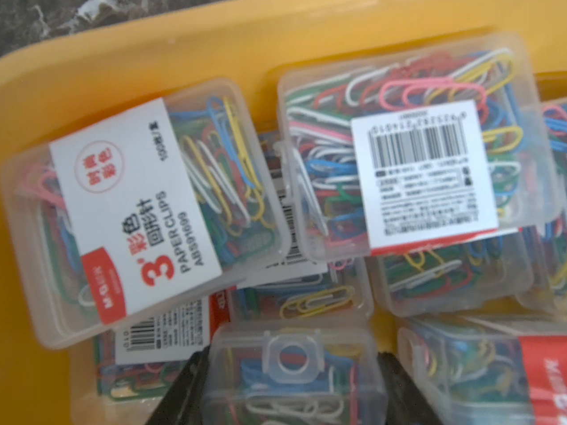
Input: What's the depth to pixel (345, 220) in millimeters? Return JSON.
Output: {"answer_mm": 77}
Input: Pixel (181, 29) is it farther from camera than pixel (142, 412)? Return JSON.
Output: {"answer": false}
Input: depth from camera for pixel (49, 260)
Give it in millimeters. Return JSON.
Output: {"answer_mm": 81}
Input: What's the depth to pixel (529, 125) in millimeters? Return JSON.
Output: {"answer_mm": 78}
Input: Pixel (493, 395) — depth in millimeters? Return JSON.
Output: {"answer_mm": 73}
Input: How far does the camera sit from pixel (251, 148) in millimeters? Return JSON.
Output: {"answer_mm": 83}
